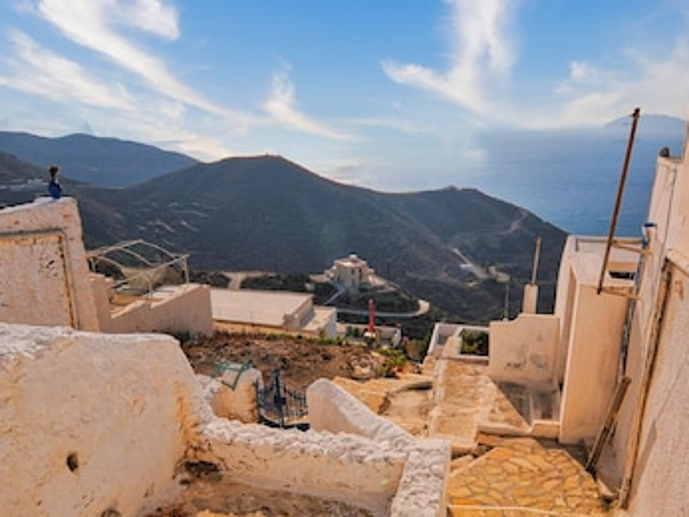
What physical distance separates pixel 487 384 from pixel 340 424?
668 cm

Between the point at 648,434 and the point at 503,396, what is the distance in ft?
15.6

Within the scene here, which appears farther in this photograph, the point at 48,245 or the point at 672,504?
the point at 48,245

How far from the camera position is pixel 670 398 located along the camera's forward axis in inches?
245

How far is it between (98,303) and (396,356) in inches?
393

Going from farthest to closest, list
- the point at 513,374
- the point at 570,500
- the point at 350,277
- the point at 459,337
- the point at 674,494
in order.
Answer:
the point at 350,277
the point at 459,337
the point at 513,374
the point at 570,500
the point at 674,494

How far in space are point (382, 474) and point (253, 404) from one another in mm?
4863

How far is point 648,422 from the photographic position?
6963 mm

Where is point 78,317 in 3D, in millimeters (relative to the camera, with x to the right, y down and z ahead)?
(-5234, 1188, 10328)

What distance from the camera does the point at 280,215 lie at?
247 feet

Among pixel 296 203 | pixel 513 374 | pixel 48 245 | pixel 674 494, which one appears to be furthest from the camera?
pixel 296 203

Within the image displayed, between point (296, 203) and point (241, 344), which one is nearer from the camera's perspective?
point (241, 344)

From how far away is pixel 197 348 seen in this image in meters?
17.2

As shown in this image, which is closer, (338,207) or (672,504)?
(672,504)

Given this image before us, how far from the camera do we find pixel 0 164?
199ft

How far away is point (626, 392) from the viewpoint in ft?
27.4

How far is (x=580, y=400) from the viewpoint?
9277 millimetres

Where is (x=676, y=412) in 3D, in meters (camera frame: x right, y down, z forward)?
(3.82, 1.78, 5.90)

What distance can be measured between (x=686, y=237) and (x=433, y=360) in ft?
40.9

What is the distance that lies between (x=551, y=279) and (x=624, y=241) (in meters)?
59.7

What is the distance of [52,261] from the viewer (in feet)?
32.3

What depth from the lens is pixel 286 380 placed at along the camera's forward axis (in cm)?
1538

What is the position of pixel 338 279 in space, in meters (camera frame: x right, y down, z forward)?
(-0.44, 1.76, 40.94)
